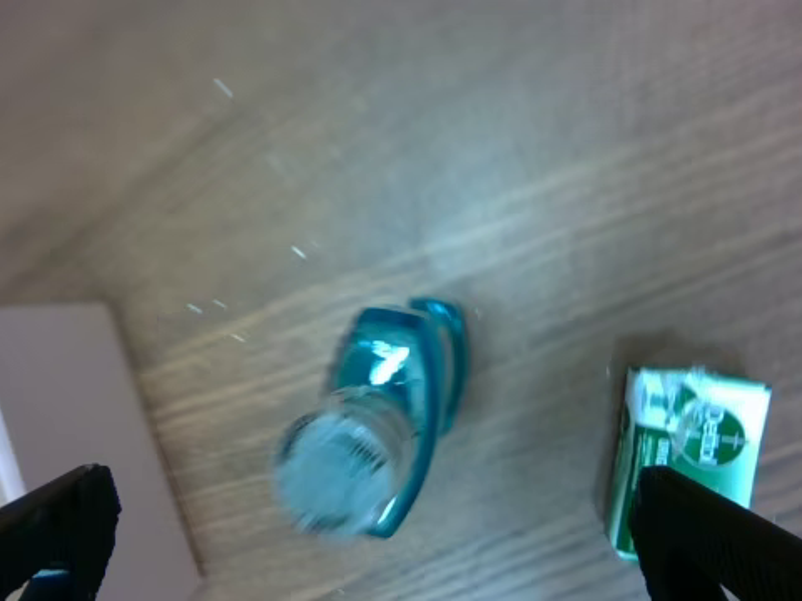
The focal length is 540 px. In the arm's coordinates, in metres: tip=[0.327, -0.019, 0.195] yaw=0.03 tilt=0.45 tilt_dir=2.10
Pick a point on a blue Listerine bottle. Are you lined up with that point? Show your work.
Blue Listerine bottle: at (358, 448)
Where the gripper would land: (406, 430)
Error right in the image ≈ -0.009 m
Error up in the image ≈ -0.001 m
Image right, in the arm's axes = (cos(yaw), sin(yaw)) = (cos(0.03), sin(0.03)) = (1.000, 0.030)
Image up, in the arm's axes = (-sin(yaw), cos(yaw)) = (-0.030, 1.000)
Move = error right × image right + error up × image up = -0.009 × (1.000, 0.030) + (-0.001) × (-0.030, 1.000) = (-0.009, -0.001) m
Target = tip + move = (0.327, -0.019) + (-0.009, -0.001) = (0.318, -0.020) m
Distance to move = √((-0.009)² + (-0.001)²) = 0.009 m
Lined up (within 0.02 m)? 0.009 < 0.02, so yes
